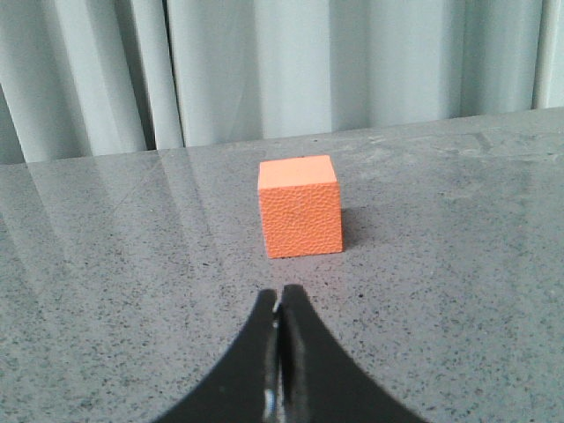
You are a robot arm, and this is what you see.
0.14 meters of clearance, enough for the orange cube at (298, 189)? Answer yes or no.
yes
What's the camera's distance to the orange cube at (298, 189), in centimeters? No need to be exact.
31 centimeters or so.
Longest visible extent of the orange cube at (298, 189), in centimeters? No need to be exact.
Somewhere around 8 centimeters.
